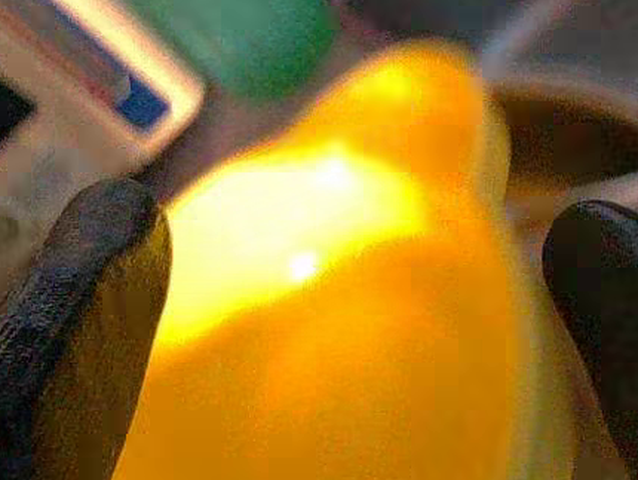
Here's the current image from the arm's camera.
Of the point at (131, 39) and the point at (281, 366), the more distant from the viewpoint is the point at (131, 39).
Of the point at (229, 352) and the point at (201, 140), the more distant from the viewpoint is the point at (201, 140).
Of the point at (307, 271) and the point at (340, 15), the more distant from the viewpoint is the point at (340, 15).
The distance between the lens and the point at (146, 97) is 9.1 in.
